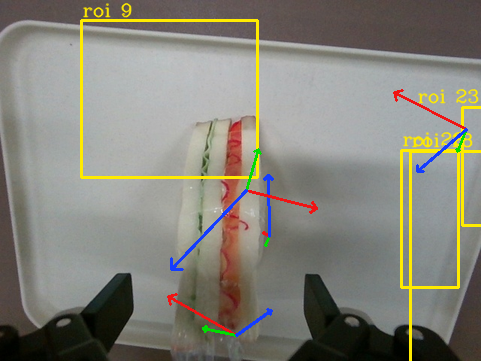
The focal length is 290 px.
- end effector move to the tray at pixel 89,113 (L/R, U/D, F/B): left 10.7 cm, up 9.6 cm, forward 8.0 cm
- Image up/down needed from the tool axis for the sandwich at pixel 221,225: up
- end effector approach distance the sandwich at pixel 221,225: 0.9 cm
